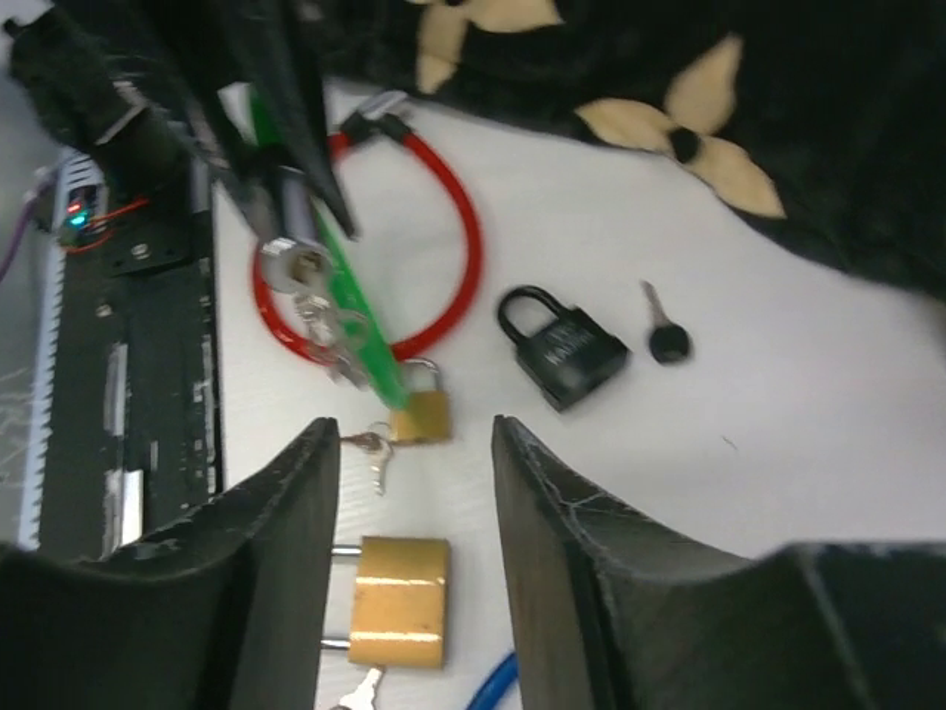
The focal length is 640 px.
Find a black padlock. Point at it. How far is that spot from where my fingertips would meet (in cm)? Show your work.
Where the fingertips would meet: at (417, 429), depth ≈ 15.0 cm
Black padlock: at (572, 355), depth ≈ 38.7 cm
Forward = object depth - fingertip depth = 38.7 - 15.0 = 23.7 cm
Right of the fingertips ≈ 9.2 cm
Down from the fingertips ≈ -1.8 cm
Distance = sqrt(forward^2 + right^2 + down^2) = sqrt(23.7^2 + 9.2^2 + (-1.8)^2) = 25.5 cm
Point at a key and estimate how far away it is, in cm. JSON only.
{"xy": [668, 336], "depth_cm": 40.8}
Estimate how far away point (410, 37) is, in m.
0.498
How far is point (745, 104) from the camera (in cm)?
39.6
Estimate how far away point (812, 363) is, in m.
0.396
